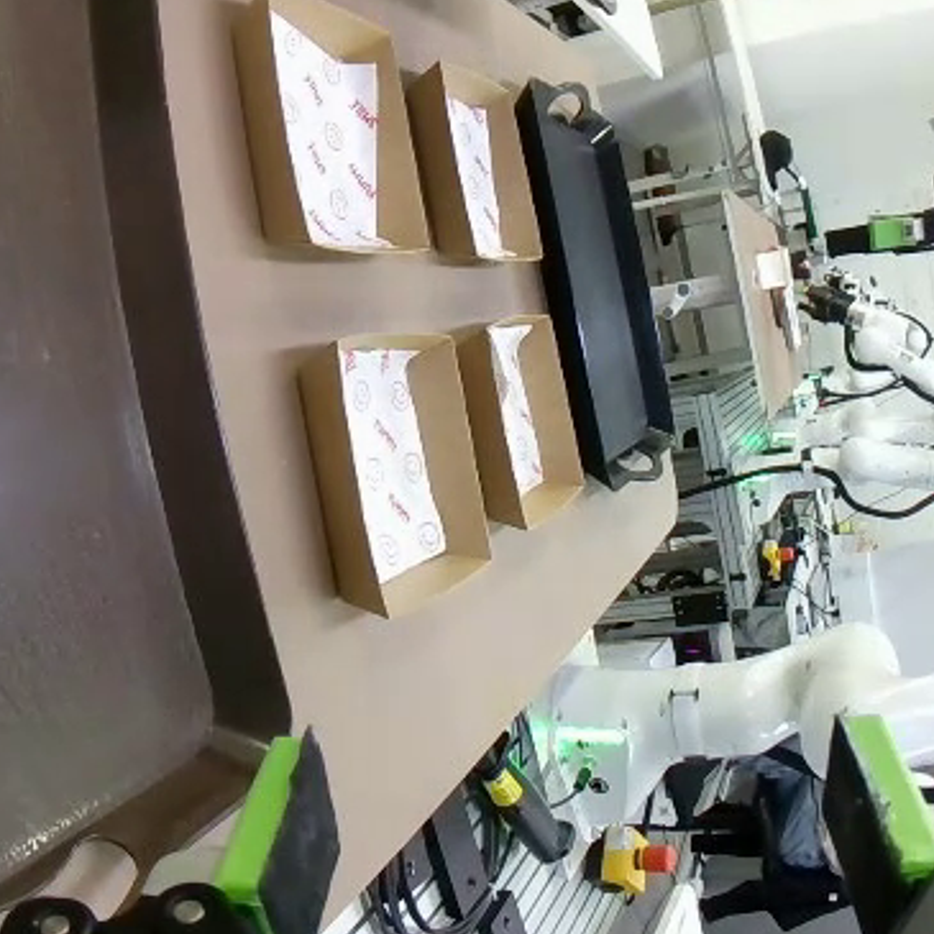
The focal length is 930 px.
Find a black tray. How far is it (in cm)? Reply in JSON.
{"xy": [564, 200], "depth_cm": 88.1}
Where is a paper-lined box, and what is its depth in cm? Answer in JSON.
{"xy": [326, 111], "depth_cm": 50.9}
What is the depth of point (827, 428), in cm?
278.8
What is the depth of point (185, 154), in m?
0.391
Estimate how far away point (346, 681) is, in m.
0.454
